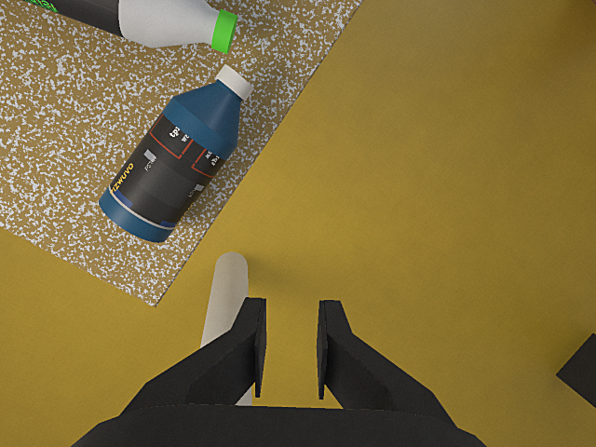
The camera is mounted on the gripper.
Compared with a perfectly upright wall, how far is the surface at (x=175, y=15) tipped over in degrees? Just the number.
61
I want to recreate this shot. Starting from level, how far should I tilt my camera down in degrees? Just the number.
73
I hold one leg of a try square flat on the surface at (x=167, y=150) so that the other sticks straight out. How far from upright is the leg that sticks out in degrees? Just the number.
16
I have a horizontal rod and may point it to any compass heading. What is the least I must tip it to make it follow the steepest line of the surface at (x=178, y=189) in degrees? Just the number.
28
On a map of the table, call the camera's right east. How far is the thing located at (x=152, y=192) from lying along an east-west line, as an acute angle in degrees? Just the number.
51
